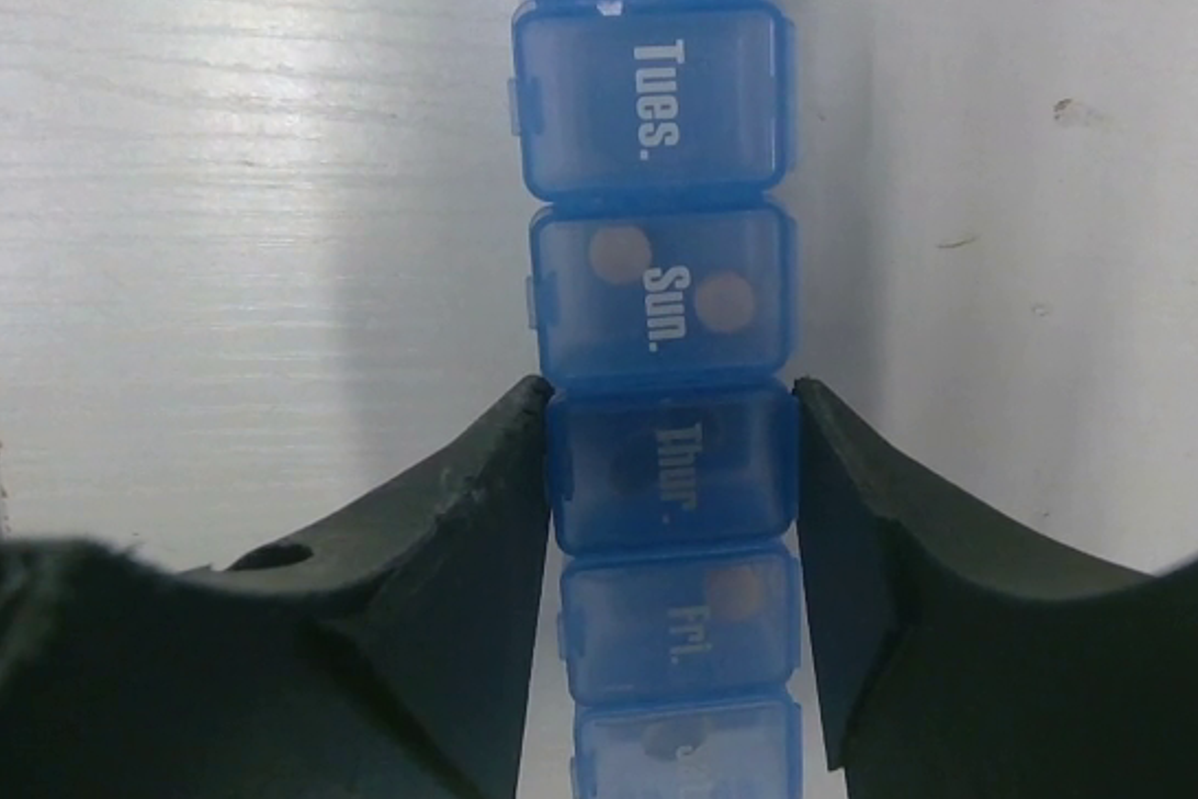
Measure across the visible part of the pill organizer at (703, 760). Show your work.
True size ≈ 3.8 cm
Opposite edges: (575, 755), (799, 755)
Apparent size = 799 - 575 = 224 px
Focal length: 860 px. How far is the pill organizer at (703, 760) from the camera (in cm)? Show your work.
Distance from the camera = focal length * true size / apparent size = 860 * 3.8 / 224 = 14.6 cm
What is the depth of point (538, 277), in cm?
12.6
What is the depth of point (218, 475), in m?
0.150
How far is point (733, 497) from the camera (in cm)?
13.4
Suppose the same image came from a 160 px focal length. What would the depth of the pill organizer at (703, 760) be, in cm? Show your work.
Distance from the camera = focal length * true size / apparent size = 160 * 3.8 / 224 = 2.7 cm
